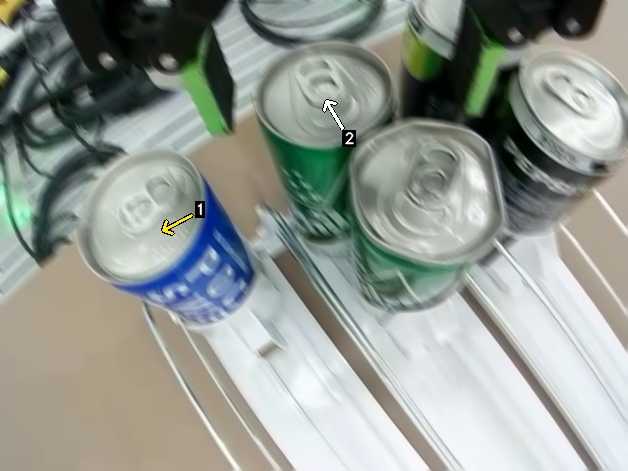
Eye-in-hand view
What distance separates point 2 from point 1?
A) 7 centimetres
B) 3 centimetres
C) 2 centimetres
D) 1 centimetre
A
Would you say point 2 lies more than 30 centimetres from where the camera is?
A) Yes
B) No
B
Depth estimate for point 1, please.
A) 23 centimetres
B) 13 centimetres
B
